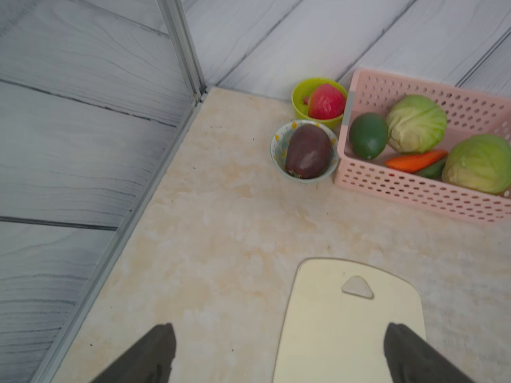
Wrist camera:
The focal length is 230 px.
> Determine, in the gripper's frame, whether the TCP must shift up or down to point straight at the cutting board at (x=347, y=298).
Down
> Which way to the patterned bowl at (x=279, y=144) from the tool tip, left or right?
Right
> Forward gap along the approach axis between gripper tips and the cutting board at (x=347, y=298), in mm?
165 millimetres
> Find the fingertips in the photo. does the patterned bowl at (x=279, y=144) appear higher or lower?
Higher
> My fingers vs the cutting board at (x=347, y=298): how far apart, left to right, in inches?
Right: 4.4 inches
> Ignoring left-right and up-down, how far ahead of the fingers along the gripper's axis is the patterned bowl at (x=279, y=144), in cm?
33.1 centimetres
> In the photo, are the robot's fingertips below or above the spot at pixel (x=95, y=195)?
Below
